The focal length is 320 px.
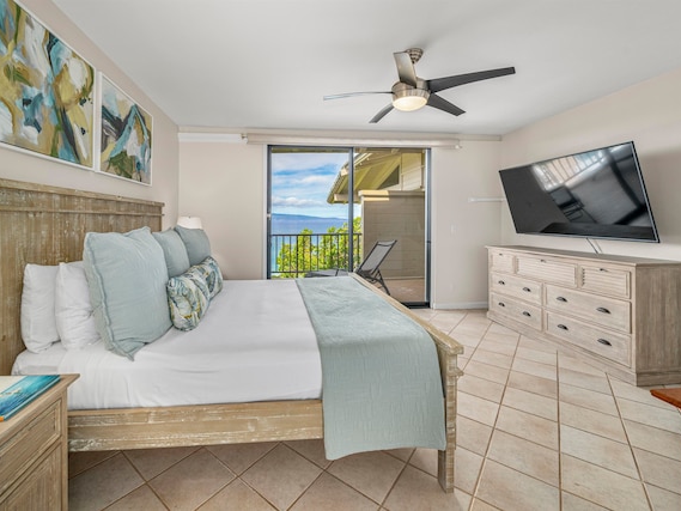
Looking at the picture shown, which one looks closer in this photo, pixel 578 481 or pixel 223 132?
pixel 578 481

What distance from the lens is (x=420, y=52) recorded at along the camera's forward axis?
223cm

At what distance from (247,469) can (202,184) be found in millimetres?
3251

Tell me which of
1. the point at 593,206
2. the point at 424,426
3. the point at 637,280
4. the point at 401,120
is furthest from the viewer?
the point at 401,120

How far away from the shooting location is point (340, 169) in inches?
168

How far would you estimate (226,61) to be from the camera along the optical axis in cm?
234

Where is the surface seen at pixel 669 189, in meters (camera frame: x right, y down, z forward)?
(2.60, -0.52, 2.66)

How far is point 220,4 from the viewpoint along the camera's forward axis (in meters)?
1.74

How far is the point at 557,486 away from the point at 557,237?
289 centimetres

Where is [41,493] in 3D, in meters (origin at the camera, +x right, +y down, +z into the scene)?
(-0.95, 0.76, 0.95)

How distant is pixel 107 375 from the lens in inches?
48.5

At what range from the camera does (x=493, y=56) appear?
2387mm

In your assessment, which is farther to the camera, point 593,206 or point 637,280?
point 593,206

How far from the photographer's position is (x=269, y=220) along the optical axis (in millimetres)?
4064

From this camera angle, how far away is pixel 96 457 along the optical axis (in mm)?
1516

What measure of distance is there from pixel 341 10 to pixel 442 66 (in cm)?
104

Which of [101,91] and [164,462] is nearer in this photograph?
[164,462]

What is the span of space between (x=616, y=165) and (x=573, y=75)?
0.82 m

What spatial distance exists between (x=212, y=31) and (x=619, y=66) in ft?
9.98

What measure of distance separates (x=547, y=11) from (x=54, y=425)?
3086 millimetres

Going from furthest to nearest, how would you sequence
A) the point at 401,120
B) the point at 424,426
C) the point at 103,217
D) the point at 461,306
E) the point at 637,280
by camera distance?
the point at 461,306 > the point at 401,120 > the point at 637,280 > the point at 103,217 > the point at 424,426

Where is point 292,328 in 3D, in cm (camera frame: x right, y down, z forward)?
(-25, 37, 159)

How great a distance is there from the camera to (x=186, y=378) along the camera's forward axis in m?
1.27
